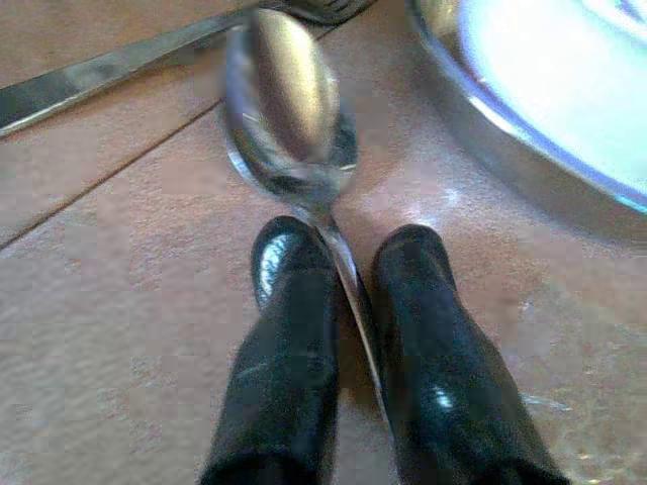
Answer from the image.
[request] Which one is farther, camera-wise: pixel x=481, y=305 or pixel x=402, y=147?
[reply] Pixel x=402, y=147.
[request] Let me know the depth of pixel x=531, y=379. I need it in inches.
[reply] 4.3 inches.
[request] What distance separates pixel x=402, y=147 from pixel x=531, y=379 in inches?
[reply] 3.3 inches.
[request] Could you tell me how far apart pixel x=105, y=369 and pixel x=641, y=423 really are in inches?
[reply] 5.4 inches.
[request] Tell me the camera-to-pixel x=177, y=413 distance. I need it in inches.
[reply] 3.7 inches.
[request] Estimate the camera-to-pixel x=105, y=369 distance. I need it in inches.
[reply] 3.8 inches.
